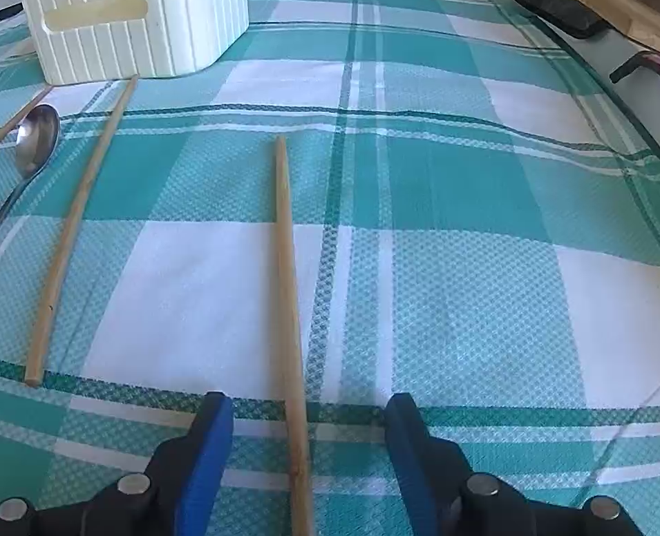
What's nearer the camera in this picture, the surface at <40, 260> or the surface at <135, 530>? surface at <135, 530>
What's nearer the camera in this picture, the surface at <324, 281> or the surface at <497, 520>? surface at <497, 520>
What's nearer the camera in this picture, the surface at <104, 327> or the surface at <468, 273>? surface at <104, 327>
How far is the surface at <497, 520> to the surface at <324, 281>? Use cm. 10.5
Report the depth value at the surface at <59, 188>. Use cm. 18.5
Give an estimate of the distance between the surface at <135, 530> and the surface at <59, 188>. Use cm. 18.6
